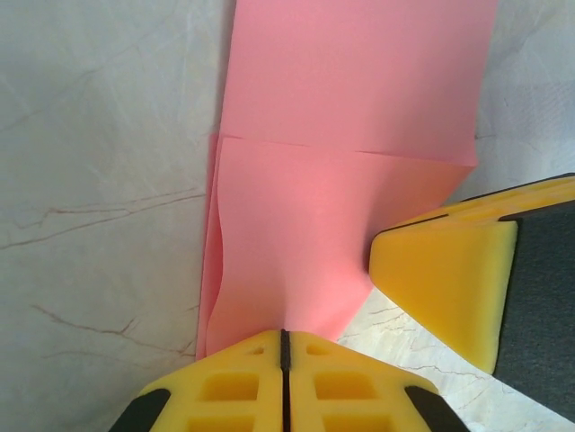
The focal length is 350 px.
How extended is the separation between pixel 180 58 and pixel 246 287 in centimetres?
5.1

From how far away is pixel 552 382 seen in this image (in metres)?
0.073

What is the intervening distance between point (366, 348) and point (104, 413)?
0.079 m

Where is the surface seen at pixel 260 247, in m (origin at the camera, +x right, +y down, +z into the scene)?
(-0.005, 0.007, 0.084)

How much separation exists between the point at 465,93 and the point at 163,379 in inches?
4.91

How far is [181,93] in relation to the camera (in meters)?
0.068

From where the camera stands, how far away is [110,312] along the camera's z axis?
2.68 inches

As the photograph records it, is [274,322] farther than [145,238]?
Yes

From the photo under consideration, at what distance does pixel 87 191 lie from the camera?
6.2cm

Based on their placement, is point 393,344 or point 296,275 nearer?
point 296,275

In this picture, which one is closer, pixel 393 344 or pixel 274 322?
pixel 274 322

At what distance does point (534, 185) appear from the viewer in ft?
0.348

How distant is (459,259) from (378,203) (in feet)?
0.101

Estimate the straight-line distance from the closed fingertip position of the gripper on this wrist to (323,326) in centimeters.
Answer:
1.5

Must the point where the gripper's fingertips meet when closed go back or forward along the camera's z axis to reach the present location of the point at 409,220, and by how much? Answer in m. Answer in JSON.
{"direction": "forward", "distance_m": 0.020}

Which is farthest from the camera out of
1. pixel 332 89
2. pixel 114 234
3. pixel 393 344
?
pixel 393 344

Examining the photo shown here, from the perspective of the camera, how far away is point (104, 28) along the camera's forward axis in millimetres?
58

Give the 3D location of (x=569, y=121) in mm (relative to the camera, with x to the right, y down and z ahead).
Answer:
(144, -48, 175)

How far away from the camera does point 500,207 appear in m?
0.091

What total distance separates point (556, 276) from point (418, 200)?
0.163 ft

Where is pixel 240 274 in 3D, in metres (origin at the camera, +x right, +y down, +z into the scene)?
(-0.010, 0.013, 0.083)

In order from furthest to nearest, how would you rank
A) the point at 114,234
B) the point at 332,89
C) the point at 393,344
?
the point at 393,344 → the point at 332,89 → the point at 114,234

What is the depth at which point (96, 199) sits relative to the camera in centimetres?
6.3

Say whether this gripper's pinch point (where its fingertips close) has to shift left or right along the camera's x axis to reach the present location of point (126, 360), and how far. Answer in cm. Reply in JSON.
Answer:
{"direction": "left", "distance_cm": 3.3}

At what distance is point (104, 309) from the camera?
6.7 centimetres

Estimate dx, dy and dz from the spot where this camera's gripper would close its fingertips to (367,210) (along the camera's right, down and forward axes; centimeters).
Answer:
(2.4, -3.7, 1.0)

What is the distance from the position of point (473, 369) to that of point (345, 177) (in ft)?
0.444
